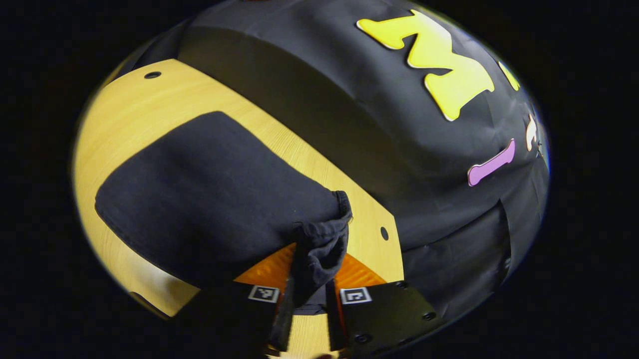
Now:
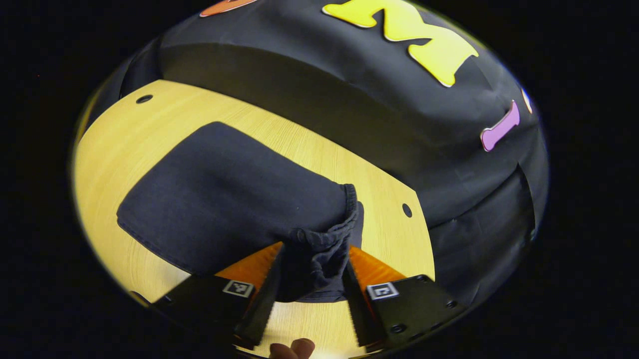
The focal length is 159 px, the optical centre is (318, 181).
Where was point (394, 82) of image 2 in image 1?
[400, 109]
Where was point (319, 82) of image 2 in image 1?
[329, 96]
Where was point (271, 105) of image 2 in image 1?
[274, 109]
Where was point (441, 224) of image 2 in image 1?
[413, 249]
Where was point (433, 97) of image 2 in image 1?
[432, 130]
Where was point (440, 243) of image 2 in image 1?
[410, 266]
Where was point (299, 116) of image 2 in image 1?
[298, 126]
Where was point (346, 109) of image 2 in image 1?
[347, 128]
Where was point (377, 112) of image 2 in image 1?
[375, 136]
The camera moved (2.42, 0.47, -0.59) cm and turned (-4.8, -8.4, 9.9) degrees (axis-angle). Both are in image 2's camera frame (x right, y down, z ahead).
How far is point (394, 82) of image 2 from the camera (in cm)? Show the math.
Match in image 1: (400, 109)
Lens distortion: too large to triangulate
Depth ≈ 25.9 cm
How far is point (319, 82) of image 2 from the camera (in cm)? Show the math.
Match in image 1: (329, 96)
Lens distortion: too large to triangulate
Depth ≈ 28.5 cm
